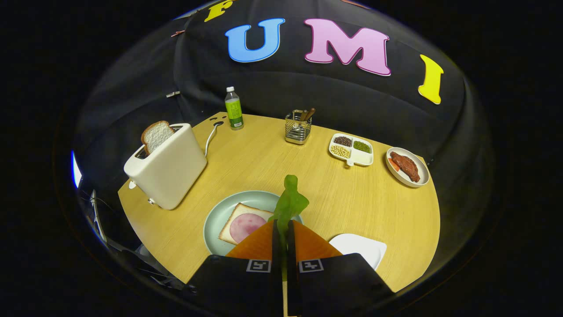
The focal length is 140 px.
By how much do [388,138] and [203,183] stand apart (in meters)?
0.771

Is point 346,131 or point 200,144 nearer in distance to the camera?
point 200,144

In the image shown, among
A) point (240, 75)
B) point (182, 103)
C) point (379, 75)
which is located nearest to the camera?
point (379, 75)

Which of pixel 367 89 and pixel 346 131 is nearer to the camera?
pixel 367 89

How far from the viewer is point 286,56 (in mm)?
443

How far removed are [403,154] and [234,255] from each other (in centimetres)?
62.2

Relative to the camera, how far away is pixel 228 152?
1.512ft

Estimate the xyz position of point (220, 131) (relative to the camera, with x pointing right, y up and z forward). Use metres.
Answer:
(-0.290, 0.169, 0.585)

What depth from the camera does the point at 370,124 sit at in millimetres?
543

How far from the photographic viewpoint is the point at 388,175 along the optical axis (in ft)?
1.233

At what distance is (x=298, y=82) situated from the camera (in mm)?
524

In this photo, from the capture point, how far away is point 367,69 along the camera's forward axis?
0.372 meters

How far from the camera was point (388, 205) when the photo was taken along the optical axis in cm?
29.7

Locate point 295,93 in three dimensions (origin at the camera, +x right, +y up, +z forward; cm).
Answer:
(4.7, 36.2, 57.1)

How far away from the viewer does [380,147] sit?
0.493 meters

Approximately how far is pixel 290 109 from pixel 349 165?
427 mm

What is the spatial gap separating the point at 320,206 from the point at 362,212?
107 millimetres

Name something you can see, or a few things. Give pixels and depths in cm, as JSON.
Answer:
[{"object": "toaster", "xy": [169, 169], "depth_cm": 25.1}, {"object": "white tray", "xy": [360, 248], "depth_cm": 21.6}, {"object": "pale green plate", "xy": [220, 218], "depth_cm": 26.0}]
